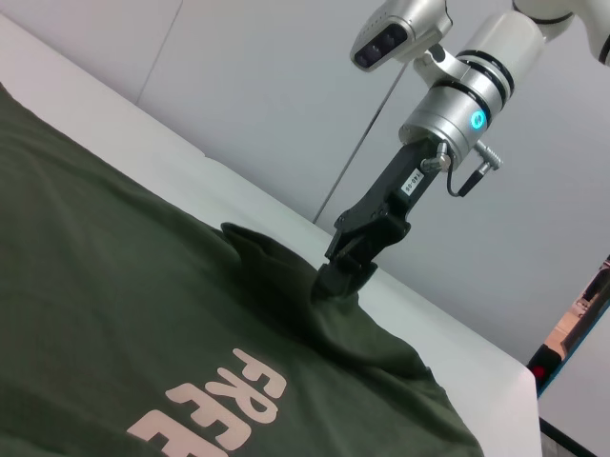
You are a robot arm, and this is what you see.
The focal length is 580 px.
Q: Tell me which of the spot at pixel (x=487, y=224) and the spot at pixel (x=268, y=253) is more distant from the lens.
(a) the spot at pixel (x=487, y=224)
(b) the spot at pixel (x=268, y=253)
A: (a) the spot at pixel (x=487, y=224)
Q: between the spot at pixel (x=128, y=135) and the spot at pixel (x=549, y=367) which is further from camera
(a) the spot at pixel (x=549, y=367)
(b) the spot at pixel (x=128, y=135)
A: (a) the spot at pixel (x=549, y=367)
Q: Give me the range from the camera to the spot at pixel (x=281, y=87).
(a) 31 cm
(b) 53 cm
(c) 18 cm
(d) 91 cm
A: (d) 91 cm
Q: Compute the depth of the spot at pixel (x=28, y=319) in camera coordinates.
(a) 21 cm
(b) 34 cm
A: (b) 34 cm
